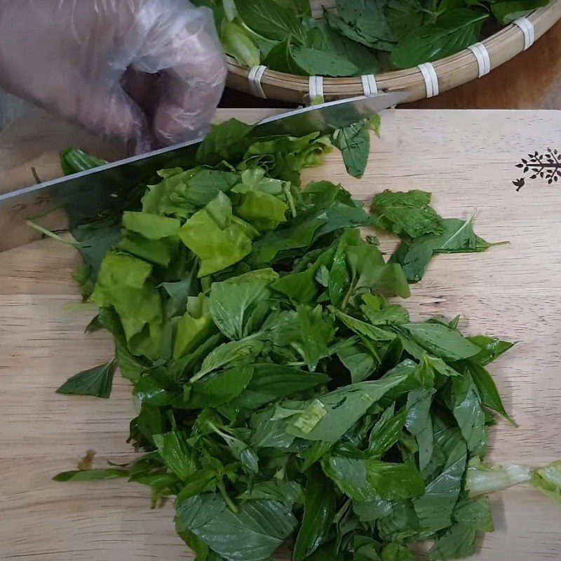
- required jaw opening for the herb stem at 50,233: 0.3 cm
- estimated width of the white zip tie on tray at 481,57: 0.7 cm
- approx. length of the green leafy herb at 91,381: 3.4 cm
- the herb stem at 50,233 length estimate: 3.2 cm
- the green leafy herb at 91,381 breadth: 1.6 cm
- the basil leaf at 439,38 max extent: 6.6 cm
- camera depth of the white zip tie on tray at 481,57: 52.2 cm
